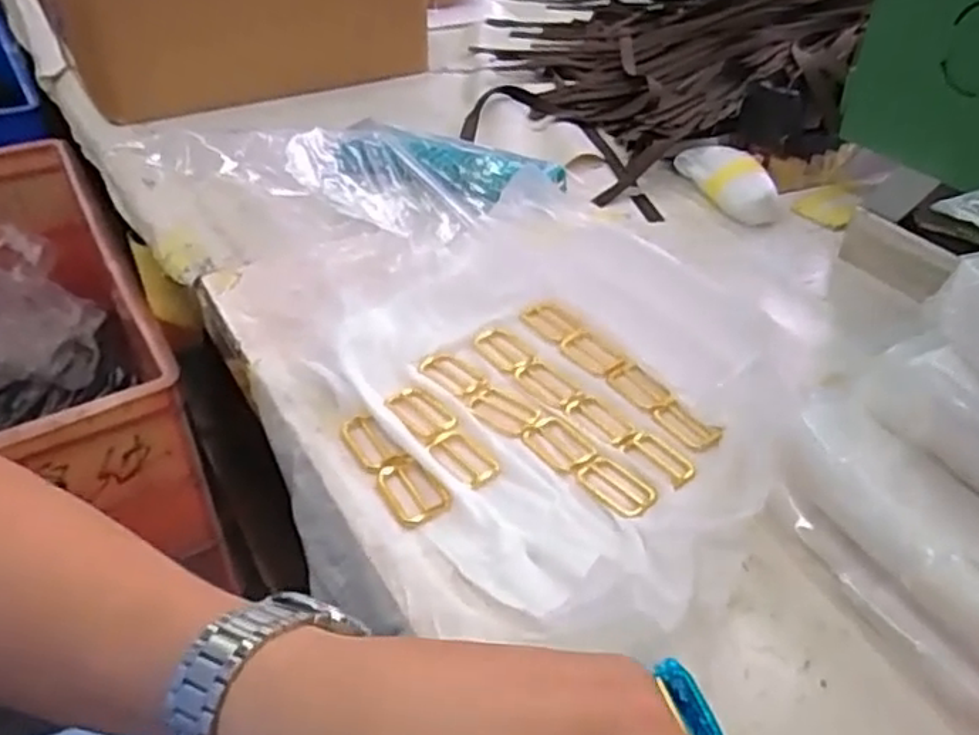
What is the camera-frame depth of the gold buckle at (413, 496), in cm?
46.4
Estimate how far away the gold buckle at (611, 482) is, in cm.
47.5
